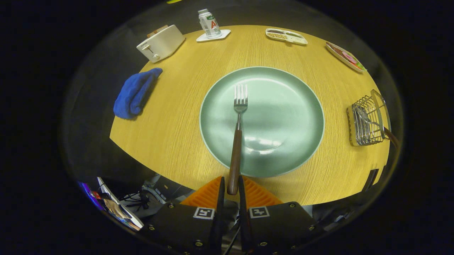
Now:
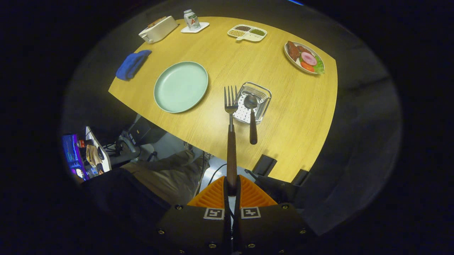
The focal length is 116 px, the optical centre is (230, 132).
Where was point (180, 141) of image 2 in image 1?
hidden
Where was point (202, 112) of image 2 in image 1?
[320, 152]
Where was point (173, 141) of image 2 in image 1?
hidden
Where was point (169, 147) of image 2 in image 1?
hidden
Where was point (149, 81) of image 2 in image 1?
[175, 112]
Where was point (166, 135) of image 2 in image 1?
hidden
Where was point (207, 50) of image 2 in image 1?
[262, 54]
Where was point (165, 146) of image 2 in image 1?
hidden
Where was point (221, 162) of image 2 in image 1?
hidden
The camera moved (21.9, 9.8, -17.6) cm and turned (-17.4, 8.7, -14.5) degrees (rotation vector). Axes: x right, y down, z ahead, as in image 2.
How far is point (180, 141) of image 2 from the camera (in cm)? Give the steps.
Same point in image 1: hidden, so can't triangulate
Estimated depth ≈ 124.4 cm
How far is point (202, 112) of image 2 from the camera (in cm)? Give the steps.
Same point in image 1: (320, 152)
Lens distortion: too large to triangulate
Estimated depth ≈ 37.0 cm
